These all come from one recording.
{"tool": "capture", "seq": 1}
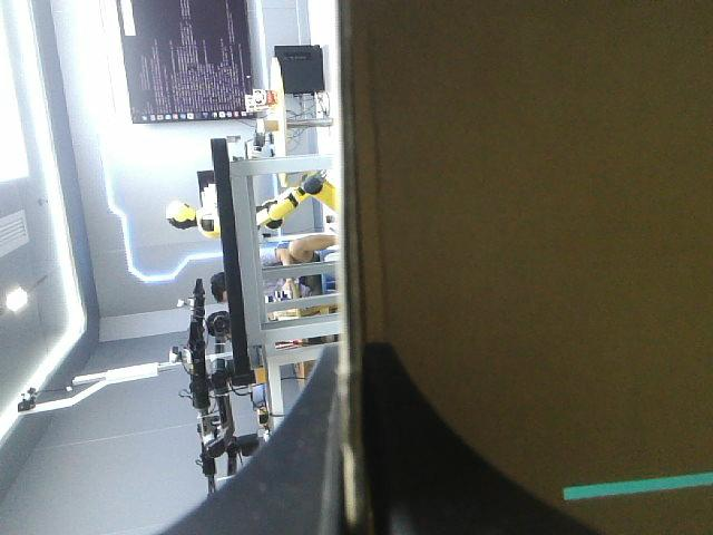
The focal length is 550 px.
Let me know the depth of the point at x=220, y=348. I'd estimate 1.84 meters.
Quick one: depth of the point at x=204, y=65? 4.58 meters or so.
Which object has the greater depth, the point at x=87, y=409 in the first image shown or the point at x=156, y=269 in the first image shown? the point at x=156, y=269 in the first image shown
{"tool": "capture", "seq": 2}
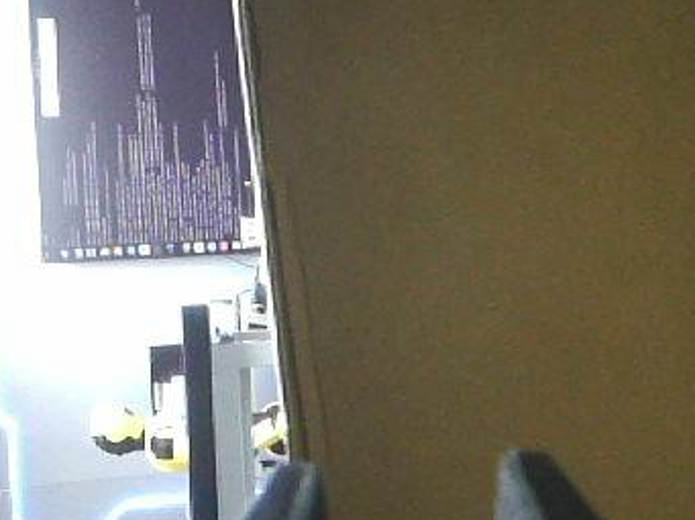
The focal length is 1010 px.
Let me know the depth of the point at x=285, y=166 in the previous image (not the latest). Its depth is about 1.54 meters.
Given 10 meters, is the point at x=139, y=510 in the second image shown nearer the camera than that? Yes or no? Yes
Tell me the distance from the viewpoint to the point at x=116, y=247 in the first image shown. Roughly 4.84 meters from the viewpoint.
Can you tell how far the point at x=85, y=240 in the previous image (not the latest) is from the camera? Its depth is about 4.77 meters.
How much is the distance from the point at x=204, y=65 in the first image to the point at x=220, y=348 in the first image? They're about 3.37 meters apart.
